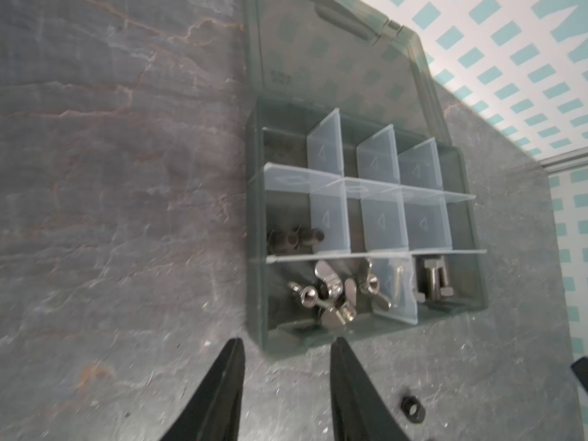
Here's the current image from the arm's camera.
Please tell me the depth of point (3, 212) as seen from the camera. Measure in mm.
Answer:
Its depth is about 152 millimetres.
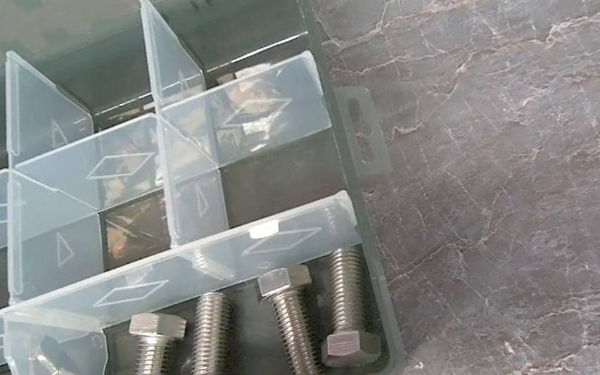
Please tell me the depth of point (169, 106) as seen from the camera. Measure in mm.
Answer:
Its depth is about 225 millimetres.
